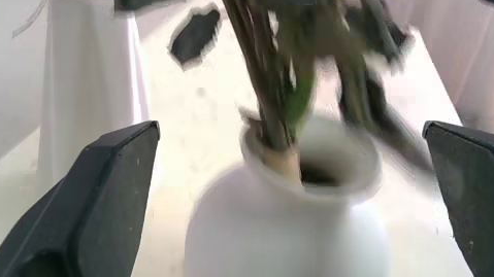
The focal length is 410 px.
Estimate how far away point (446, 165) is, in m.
0.093
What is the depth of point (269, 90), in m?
0.132
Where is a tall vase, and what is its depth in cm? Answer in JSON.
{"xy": [96, 96], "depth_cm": 23.3}
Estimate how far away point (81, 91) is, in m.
0.229
